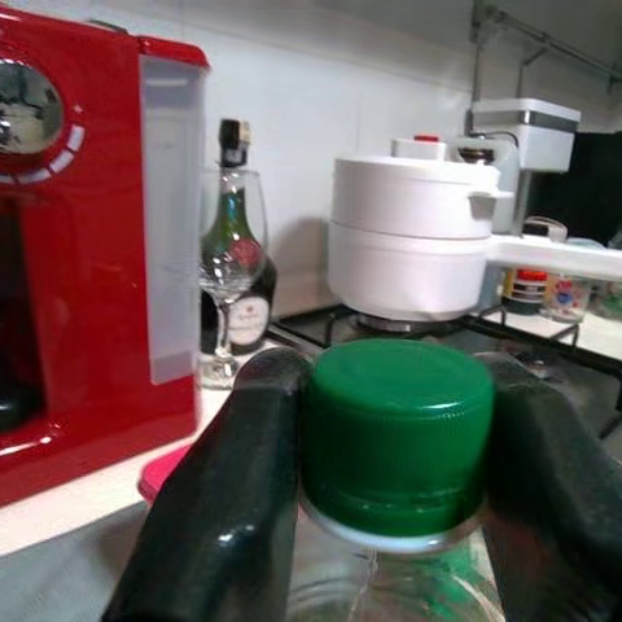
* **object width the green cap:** 0.026 metres
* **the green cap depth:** 0.069 metres
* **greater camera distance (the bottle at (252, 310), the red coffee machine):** The bottle
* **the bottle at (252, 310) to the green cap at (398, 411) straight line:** 0.464 metres
